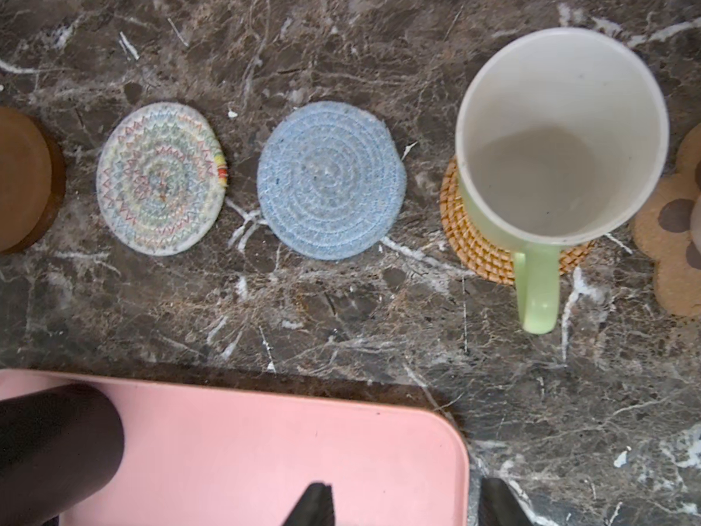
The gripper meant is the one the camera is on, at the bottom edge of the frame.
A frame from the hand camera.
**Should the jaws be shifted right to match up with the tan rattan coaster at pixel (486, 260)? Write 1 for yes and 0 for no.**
1

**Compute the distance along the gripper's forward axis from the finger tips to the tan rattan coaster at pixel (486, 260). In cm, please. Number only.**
17.9

